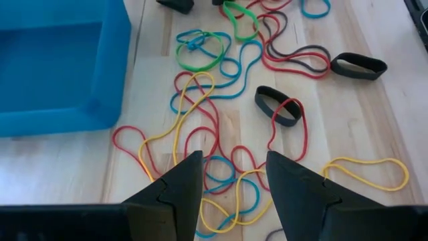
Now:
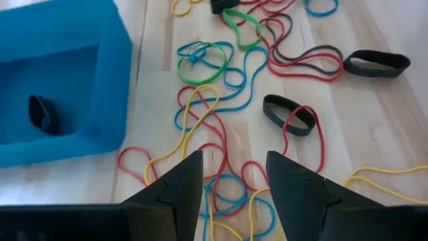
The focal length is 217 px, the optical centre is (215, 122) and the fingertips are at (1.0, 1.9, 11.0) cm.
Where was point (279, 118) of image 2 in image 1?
[270, 109]
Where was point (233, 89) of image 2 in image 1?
[228, 78]
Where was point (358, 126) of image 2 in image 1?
[338, 120]
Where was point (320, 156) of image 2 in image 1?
[303, 145]
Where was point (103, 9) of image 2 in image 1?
out of view
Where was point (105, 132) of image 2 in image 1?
[101, 110]
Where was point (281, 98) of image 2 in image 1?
[273, 90]
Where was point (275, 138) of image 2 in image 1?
[264, 126]
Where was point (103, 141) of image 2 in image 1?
[99, 118]
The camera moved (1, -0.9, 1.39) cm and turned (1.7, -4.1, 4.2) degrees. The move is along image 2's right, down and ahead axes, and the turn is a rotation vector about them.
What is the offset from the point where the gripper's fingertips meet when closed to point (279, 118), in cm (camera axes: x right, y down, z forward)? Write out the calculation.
Same point in image 1: (270, 109)
Lens distortion: small
Corrected for the turn = (270, 109) rotated by (-1.7, 4.1, -4.2) degrees = (286, 111)
Shift in x = 286 - 279 = 7 px, too small to triangulate
Estimated depth ≈ 20.8 cm
Right of the camera = (x - centre x) × depth / focal length = (279 - 215) × 20.8 / 217 = 6.1 cm
Down from the camera = (y - centre y) × depth / focal length = (118 - 122) × 20.8 / 217 = -0.4 cm
Offset = (right, down, depth) - fingertips = (6.1, -0.4, 20.8) - (1.0, 1.9, 11.0) = (5.1, -2.3, 9.8) cm
If I closed now, would that point be between the fingertips? no
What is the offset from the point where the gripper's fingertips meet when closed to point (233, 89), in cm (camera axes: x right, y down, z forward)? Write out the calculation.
Same point in image 1: (228, 78)
Lens distortion: small
Corrected for the turn = (228, 78) rotated by (-1.7, 4.1, -4.2) degrees = (241, 83)
Shift in x = 241 - 233 = 8 px, too small to triangulate
Estimated depth ≈ 24.6 cm
Right of the camera = (x - centre x) × depth / focal length = (233 - 215) × 24.6 / 217 = 2.0 cm
Down from the camera = (y - centre y) × depth / focal length = (89 - 122) × 24.6 / 217 = -3.7 cm
Offset = (right, down, depth) - fingertips = (2.0, -3.7, 24.6) - (1.0, 1.9, 11.0) = (1.0, -5.6, 13.6) cm
If I closed now, would that point be between the fingertips? no
